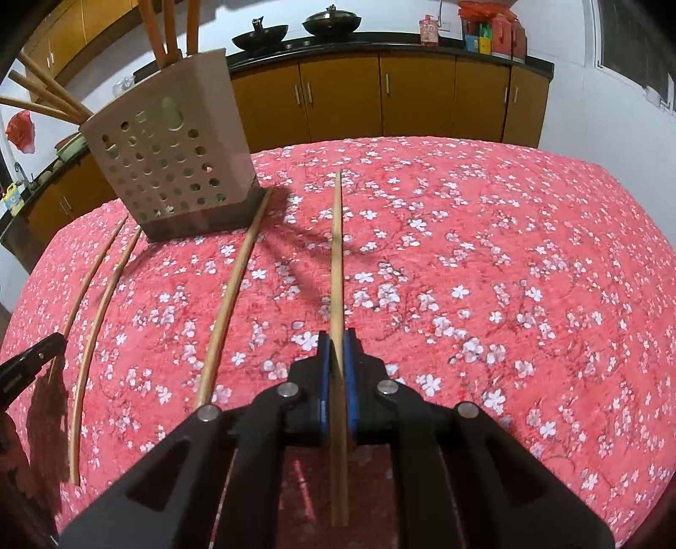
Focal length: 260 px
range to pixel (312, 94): 101.4 cm
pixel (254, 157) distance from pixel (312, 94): 101.0 cm
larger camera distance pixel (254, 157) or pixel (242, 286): pixel (254, 157)
